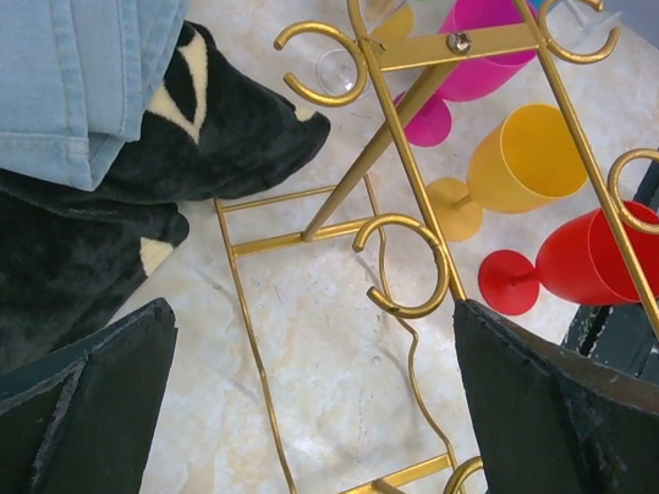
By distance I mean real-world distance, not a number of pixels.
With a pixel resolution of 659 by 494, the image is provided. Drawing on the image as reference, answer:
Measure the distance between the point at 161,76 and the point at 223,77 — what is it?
57mm

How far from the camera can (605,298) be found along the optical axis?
0.387m

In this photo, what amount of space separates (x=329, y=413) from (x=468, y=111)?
0.386 metres

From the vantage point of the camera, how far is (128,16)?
1.023 feet

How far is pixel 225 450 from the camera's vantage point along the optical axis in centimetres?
43.4

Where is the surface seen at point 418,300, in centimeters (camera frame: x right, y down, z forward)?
(9.5, 5.7, 51.2)

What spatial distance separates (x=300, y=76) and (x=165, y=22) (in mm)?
231

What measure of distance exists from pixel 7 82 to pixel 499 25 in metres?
0.403

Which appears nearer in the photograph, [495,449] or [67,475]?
[67,475]

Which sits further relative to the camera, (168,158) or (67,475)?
(168,158)

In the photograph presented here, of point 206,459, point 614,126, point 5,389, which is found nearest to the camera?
point 5,389

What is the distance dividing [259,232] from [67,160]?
0.755ft

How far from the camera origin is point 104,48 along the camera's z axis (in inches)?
11.79

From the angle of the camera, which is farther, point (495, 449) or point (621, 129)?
point (621, 129)

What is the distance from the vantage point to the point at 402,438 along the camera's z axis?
47.3cm

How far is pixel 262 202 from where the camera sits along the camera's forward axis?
0.498 metres

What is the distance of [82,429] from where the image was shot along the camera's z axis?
0.292ft

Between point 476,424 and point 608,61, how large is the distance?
2.259 feet

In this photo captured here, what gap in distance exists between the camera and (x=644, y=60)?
66.8 centimetres

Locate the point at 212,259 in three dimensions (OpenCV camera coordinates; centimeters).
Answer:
(-11.7, 1.3, 47.4)

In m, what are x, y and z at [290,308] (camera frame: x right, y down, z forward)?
(-0.040, 0.062, 0.480)

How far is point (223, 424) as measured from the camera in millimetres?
439

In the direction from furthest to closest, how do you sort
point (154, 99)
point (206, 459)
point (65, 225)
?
point (206, 459)
point (154, 99)
point (65, 225)
